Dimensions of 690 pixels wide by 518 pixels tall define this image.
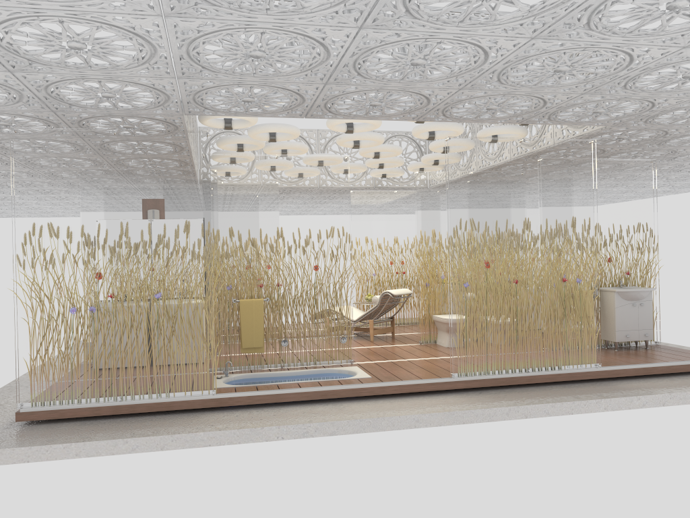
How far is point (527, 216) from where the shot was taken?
6.63 m

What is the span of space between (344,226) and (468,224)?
1.67 m

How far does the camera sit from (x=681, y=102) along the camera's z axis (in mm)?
5943

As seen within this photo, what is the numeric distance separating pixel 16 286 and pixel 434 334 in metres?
5.70

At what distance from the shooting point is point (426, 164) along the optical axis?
11.2 m

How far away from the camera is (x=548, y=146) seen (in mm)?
6689

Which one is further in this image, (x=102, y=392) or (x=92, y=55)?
(x=102, y=392)

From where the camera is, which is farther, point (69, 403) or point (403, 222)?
point (403, 222)

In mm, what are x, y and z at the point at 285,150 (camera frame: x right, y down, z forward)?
(-957, -1735, 9586)

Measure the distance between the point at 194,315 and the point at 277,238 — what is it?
5.80ft

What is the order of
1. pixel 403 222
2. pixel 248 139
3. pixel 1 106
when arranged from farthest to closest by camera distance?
pixel 403 222 → pixel 248 139 → pixel 1 106

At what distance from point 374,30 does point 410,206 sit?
7793 millimetres

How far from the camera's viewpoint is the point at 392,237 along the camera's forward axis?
11503 millimetres

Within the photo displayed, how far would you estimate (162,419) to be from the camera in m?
5.67

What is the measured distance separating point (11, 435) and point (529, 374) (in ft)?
17.0

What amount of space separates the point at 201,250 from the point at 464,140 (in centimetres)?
302

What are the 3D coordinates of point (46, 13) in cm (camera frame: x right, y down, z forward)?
(-174, -143, 349)

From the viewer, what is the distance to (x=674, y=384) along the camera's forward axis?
662 cm

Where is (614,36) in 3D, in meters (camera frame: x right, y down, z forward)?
(1.84, -1.52, 4.08)

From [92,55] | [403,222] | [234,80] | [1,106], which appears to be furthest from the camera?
[403,222]

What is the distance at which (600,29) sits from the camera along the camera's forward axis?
395 cm

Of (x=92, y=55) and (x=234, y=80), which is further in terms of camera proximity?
(x=234, y=80)

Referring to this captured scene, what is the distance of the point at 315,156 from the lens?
7392mm
